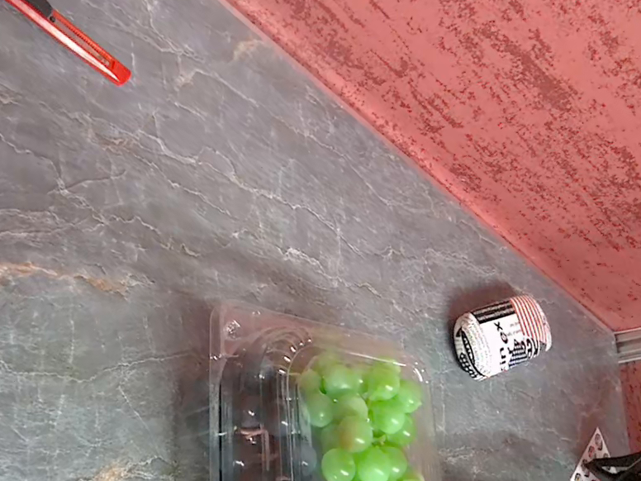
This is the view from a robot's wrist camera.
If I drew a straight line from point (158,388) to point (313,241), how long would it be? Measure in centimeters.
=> Roughly 18.5 centimeters.
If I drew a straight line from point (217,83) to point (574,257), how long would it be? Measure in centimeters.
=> Roughly 53.6 centimeters.
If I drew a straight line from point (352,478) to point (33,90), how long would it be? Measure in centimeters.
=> Roughly 26.8 centimeters.
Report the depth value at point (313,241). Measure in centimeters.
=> Roughly 44.8 centimeters.
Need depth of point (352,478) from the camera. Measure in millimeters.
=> Roughly 286 millimeters.
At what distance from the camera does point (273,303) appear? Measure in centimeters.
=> Roughly 39.4 centimeters.
